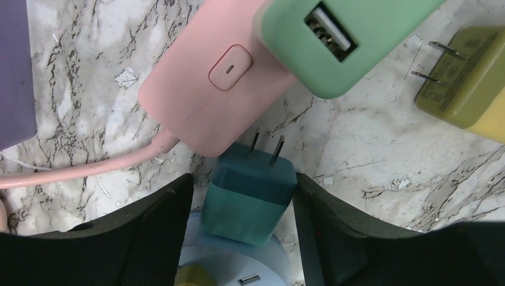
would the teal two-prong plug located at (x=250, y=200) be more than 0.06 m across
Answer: nope
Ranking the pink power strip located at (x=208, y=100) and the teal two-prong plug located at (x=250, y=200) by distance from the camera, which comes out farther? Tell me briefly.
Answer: The teal two-prong plug, I'd say.
